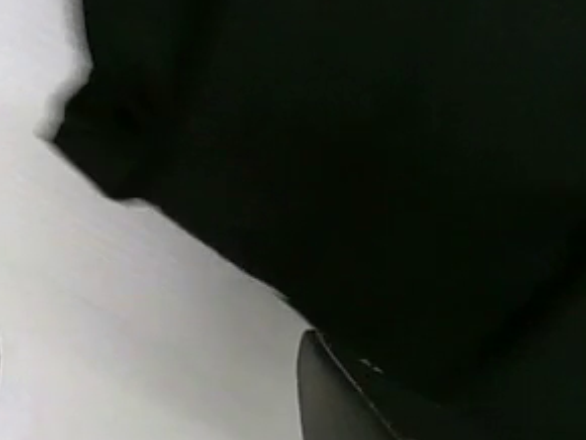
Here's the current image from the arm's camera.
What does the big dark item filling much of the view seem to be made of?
Fabric, by the look of it
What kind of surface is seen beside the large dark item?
A plain, pale surface
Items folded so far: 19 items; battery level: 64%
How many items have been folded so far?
So far, 19 items have been folded.
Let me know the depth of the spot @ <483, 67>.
About 230 mm.
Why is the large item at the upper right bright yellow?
It isn't yellow; it's black.
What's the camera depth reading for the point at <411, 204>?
About 245 mm.
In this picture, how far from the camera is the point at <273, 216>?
About 256 mm.
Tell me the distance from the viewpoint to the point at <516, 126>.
About 234 mm.
